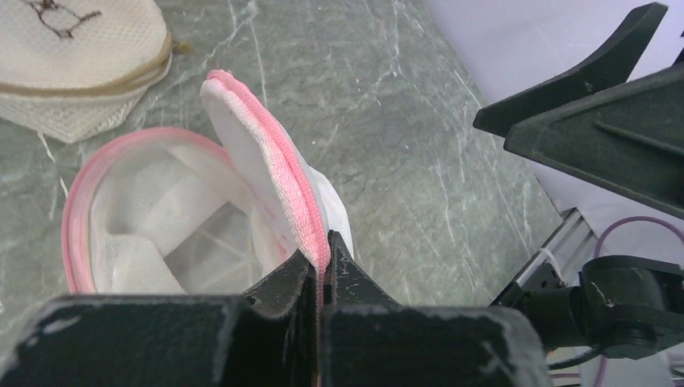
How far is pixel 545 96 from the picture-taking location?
22.2 cm

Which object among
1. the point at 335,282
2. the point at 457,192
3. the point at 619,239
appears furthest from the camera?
the point at 619,239

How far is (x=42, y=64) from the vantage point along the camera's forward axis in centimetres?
23.5

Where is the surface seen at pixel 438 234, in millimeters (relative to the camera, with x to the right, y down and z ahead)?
(113, 45, 405)

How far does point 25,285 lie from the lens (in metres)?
0.205

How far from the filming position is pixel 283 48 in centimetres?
39.7

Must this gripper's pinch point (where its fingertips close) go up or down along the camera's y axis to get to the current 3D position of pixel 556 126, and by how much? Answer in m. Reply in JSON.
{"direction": "up", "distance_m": 0.049}

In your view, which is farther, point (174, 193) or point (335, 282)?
point (174, 193)

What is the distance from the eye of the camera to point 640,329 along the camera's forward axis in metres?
0.304

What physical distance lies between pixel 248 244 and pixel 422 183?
0.236 meters

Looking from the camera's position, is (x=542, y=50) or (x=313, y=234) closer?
(x=313, y=234)

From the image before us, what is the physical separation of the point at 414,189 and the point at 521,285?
0.190 m

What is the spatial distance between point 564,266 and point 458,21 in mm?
466

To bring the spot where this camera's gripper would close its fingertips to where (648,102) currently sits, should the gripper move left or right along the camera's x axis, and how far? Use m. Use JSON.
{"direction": "right", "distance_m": 0.134}

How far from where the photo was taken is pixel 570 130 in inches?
6.07

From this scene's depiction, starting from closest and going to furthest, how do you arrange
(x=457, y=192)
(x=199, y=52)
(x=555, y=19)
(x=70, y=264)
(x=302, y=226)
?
(x=302, y=226), (x=70, y=264), (x=199, y=52), (x=457, y=192), (x=555, y=19)

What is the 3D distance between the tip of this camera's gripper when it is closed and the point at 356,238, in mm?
196

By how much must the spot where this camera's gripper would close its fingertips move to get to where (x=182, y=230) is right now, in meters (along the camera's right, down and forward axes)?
(-0.105, 0.007, 0.093)

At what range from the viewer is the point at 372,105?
43.8cm

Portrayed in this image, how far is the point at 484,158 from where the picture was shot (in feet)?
1.722

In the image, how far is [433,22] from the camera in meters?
0.621

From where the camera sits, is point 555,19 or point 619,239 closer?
point 555,19

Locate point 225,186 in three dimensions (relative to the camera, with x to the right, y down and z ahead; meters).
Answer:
(-0.084, -0.007, 0.252)

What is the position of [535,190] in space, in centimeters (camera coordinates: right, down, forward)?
(31.7, -0.8, 56.6)

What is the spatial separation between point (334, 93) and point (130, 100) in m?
0.218

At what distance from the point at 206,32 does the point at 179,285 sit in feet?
0.841

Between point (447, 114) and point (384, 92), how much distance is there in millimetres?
118
